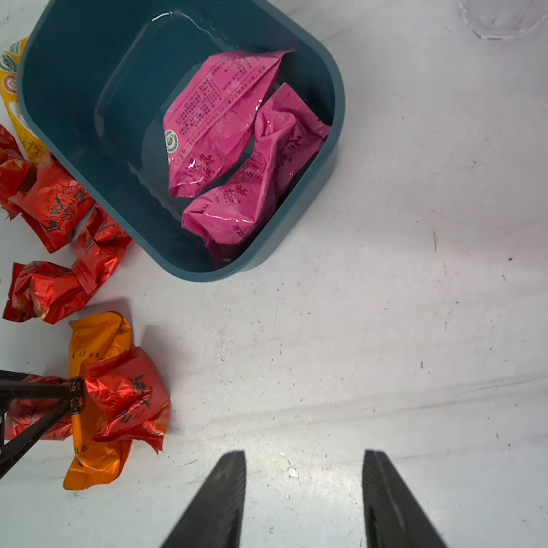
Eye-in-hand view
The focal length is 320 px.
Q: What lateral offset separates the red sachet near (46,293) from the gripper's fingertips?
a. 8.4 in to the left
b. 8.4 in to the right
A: a
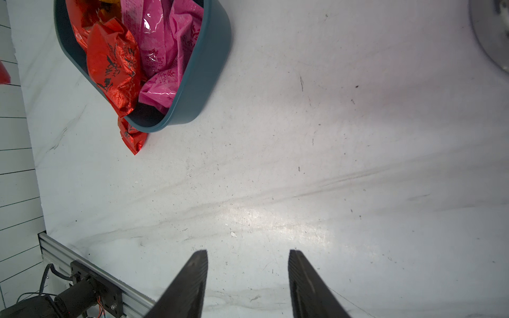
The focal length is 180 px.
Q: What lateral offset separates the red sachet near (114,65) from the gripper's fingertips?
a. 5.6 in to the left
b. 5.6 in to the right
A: a
